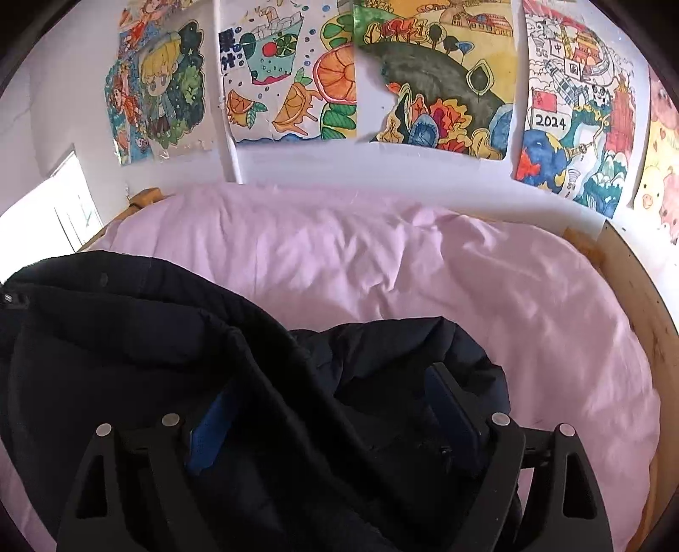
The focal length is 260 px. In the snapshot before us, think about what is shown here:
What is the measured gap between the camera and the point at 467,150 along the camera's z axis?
34.2 cm

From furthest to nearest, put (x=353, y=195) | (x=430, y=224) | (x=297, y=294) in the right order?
(x=353, y=195)
(x=430, y=224)
(x=297, y=294)

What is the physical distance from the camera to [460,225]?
33.5 centimetres

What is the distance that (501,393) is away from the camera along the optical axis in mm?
144

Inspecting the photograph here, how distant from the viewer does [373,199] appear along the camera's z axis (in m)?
0.387

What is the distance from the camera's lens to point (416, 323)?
0.201 meters

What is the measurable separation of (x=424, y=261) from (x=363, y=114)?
27.2 cm

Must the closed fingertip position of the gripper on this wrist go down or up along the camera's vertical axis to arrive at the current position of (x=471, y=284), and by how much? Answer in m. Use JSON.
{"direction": "up", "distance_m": 0.048}

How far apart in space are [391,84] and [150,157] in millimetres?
649

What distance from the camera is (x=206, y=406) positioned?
74mm

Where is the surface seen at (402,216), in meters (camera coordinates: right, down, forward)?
(0.096, -0.112, 0.355)

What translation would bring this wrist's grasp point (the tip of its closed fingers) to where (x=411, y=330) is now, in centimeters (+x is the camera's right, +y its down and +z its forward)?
(5.7, -0.8, 6.7)

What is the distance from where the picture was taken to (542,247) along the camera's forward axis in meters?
0.266

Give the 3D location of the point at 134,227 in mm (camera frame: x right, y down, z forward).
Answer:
(-357, -118, 352)

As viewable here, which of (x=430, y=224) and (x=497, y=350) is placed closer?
(x=497, y=350)

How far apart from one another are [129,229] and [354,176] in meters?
0.428

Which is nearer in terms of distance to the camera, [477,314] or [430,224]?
[477,314]

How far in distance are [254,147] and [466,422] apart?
0.546 m

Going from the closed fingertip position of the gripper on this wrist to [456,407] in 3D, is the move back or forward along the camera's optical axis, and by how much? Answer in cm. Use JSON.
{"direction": "back", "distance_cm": 5.1}

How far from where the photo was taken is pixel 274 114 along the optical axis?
381mm

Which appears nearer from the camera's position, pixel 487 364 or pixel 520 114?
pixel 487 364

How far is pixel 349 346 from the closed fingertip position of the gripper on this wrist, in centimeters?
5.8

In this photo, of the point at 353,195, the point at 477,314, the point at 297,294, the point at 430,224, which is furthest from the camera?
the point at 353,195

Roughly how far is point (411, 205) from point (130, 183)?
87.2cm

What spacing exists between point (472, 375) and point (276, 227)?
0.287m

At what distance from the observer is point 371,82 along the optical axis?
1.029ft

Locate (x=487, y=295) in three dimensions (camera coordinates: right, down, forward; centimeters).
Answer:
(16.6, 0.1, 25.3)
